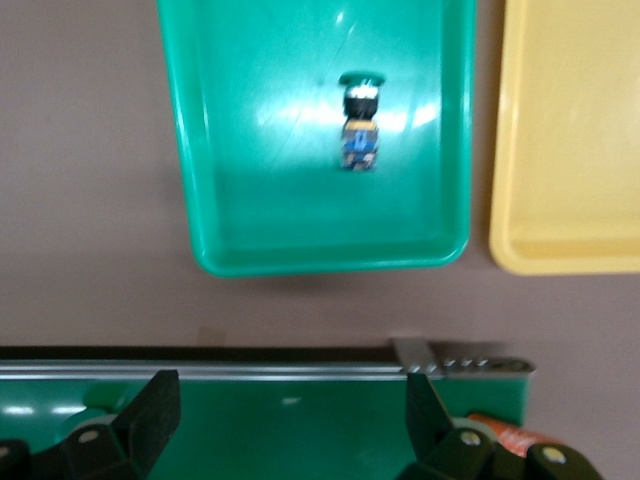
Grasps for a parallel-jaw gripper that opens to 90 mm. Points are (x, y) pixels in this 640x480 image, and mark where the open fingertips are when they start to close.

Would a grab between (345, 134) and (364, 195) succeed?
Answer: No

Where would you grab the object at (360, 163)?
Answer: [[330, 126], [387, 128]]

